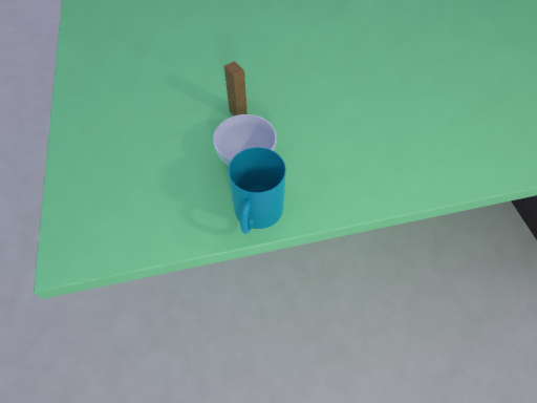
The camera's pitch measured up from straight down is 33 degrees.
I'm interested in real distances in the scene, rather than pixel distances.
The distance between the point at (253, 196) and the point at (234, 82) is 23 centimetres.
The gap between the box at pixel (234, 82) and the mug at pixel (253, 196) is 15 centimetres.
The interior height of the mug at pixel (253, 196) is 9 centimetres.
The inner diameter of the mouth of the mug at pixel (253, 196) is 8 centimetres.
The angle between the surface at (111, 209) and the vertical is 90 degrees.
